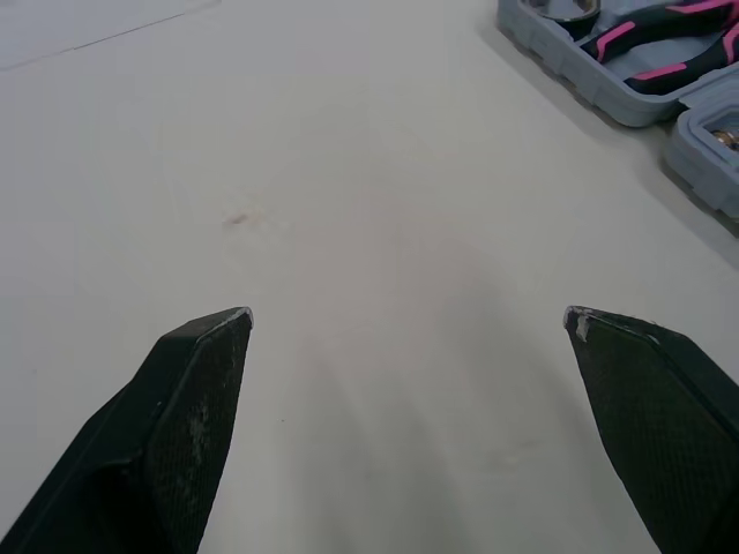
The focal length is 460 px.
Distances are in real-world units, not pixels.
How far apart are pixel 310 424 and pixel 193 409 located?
0.091 meters

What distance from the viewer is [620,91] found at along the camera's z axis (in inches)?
8.16

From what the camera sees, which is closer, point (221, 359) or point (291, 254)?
point (221, 359)

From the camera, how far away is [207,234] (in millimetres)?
199

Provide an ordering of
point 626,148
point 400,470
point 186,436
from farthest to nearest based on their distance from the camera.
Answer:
point 626,148, point 400,470, point 186,436

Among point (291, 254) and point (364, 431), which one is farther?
point (291, 254)

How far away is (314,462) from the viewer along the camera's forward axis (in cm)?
14.7

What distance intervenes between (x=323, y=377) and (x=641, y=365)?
109mm

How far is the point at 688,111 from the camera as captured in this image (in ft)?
0.649

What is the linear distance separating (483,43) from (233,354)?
0.239m

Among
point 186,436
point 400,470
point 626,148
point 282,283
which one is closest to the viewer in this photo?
point 186,436

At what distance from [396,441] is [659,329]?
9.7 centimetres

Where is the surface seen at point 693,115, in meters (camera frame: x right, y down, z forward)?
(0.139, -0.069, 0.196)

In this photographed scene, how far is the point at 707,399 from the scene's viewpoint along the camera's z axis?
0.201 ft

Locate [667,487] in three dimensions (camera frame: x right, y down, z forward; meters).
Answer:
(0.044, 0.032, 0.067)

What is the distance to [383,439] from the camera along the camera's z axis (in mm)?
151

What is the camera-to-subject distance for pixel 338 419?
15.4cm

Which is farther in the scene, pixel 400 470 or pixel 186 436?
pixel 400 470

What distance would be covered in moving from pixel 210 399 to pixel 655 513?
0.238 ft

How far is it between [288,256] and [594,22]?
0.204 meters

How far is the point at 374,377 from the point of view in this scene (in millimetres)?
162

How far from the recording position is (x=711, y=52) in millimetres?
218

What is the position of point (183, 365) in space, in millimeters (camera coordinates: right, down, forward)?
(-28, 13, 67)
